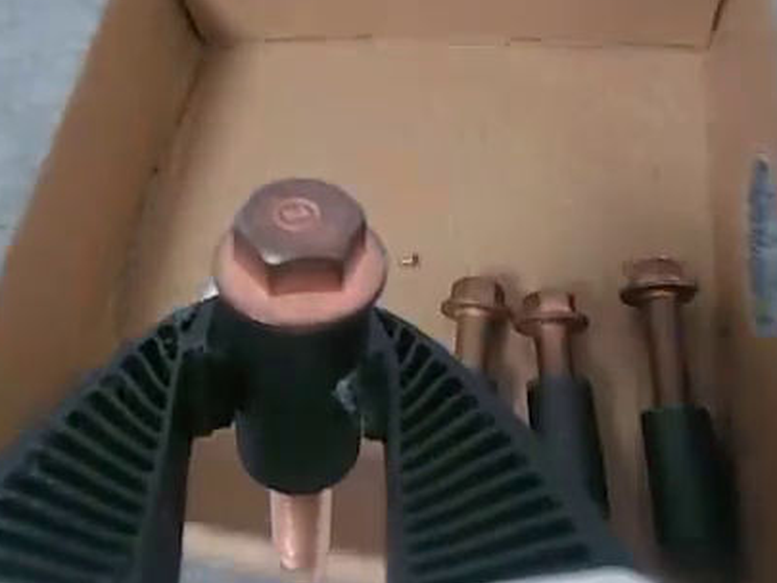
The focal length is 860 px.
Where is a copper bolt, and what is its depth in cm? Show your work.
Location: (657, 288)
Endpoints: (652, 386), (661, 257)
Span in the image = √((661 - 652)² + (386 - 257)²) = 129 px
Real span ≈ 3.7 cm
Depth = focal length × real span / span in the image = 860 × 3.7 / 129 = 24.7 cm
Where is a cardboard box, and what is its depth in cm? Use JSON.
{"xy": [538, 77], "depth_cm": 30.9}
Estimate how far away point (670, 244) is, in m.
0.270
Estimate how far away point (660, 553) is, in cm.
22.3
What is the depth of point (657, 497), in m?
0.224
